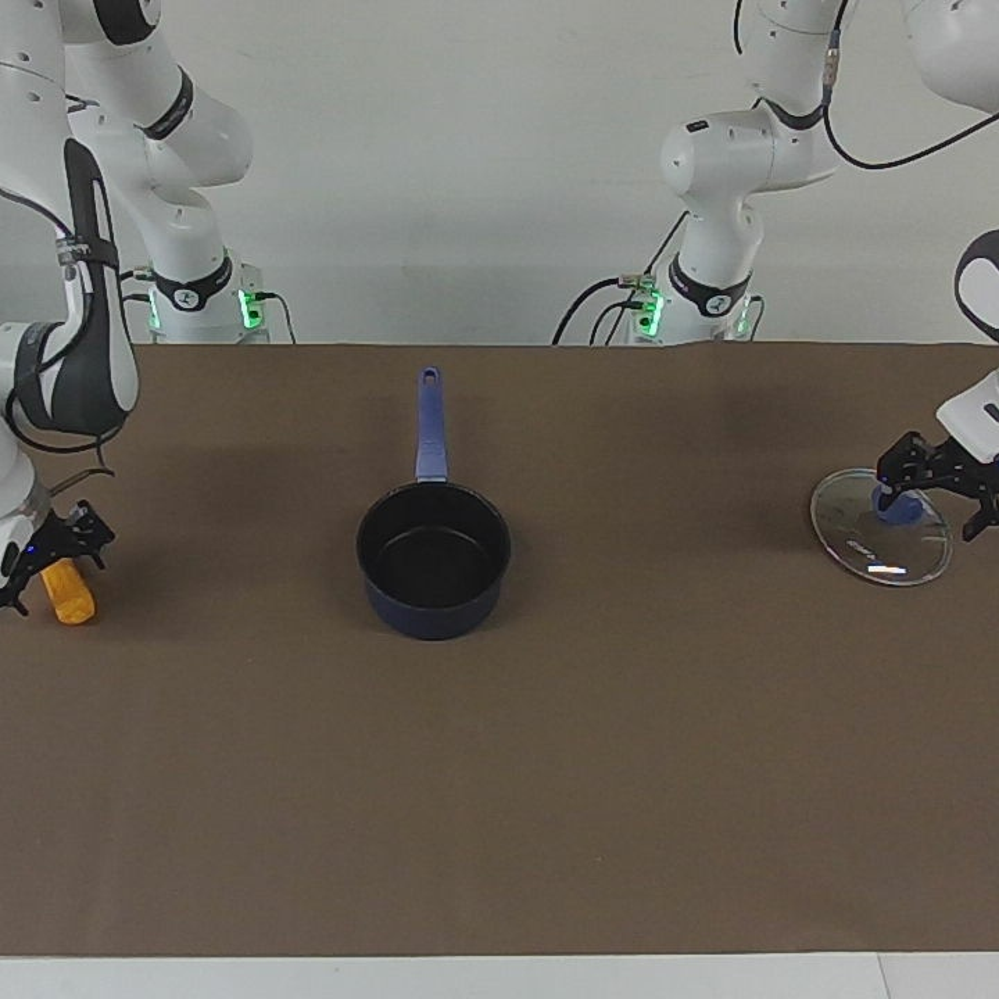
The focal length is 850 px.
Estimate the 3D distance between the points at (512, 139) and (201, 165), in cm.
77.8
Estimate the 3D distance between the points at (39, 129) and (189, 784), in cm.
62.6
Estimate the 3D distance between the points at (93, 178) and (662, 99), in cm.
123.2
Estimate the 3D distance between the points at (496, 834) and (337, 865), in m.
0.157
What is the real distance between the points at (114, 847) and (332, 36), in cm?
134.9
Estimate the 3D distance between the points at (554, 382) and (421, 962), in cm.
75.2
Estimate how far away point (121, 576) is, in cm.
100.8
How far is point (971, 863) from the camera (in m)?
0.829
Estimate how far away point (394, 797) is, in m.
0.859
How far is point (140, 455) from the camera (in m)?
1.115
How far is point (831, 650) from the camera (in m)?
0.958
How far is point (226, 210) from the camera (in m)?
1.787
